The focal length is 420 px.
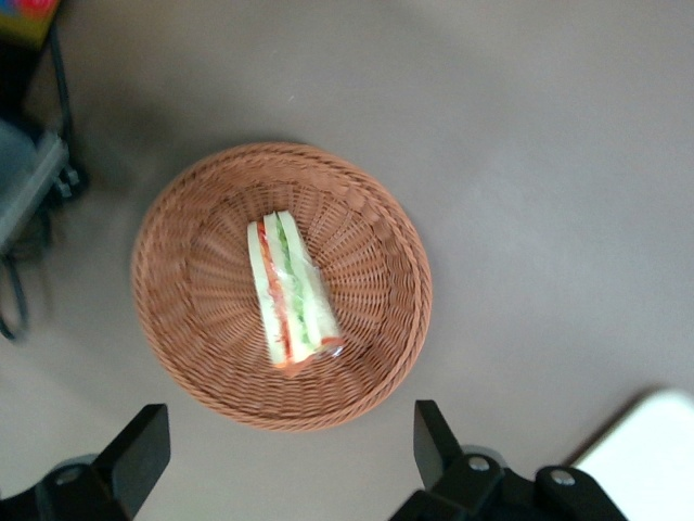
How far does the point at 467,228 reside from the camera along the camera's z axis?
17.01 inches

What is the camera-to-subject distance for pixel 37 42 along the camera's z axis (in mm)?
399

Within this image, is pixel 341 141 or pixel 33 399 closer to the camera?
pixel 341 141

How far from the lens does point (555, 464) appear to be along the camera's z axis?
1.632ft

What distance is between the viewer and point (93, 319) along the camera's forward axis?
0.48 metres

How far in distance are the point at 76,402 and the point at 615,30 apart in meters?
0.70

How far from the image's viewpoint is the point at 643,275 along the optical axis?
1.423 feet

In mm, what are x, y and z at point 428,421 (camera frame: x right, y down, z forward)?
(24, 47, 128)

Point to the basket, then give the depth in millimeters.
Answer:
(195,327), 457 millimeters

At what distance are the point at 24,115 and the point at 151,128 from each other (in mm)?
132

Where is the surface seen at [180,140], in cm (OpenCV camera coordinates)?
(-17.2, -12.7, 42.5)

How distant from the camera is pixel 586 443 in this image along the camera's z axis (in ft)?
1.60

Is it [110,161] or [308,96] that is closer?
[308,96]

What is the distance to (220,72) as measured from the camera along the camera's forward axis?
1.334 feet

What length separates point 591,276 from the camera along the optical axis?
0.44 metres

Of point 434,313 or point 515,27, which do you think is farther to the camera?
point 434,313

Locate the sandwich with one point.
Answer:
(292,290)

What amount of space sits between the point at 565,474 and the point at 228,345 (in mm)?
416

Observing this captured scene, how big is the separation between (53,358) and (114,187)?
0.23 meters
